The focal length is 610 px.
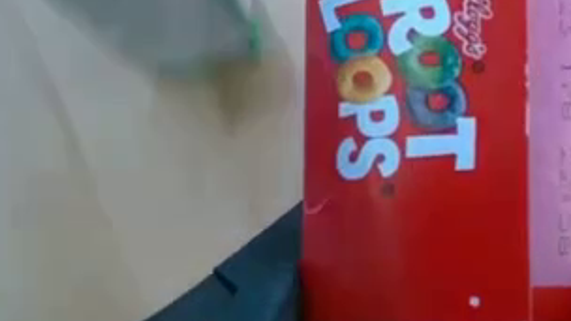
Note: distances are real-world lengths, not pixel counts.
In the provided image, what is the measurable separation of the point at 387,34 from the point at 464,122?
0.015 meters

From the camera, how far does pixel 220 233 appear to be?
0.222m

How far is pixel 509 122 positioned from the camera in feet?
0.230

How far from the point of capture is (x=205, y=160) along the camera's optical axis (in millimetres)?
227

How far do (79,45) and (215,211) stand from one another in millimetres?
82

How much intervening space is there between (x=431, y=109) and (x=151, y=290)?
170 millimetres

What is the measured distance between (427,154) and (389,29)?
0.016 m

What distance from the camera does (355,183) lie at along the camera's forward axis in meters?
0.074

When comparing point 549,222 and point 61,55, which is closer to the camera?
point 549,222

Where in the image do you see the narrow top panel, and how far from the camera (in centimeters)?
(329,295), 7.5 centimeters

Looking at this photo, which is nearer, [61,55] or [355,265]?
[355,265]

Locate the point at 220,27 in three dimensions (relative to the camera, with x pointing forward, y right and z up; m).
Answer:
(0.199, -0.020, 0.043)

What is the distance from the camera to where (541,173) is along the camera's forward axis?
0.070 m

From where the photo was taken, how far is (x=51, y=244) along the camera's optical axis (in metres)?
0.230

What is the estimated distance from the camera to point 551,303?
69 millimetres

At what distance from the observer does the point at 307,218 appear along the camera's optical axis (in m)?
0.076

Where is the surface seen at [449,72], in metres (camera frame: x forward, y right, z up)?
(0.072, 0.020, 0.011)

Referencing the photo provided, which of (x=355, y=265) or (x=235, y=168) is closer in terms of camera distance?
(x=355, y=265)
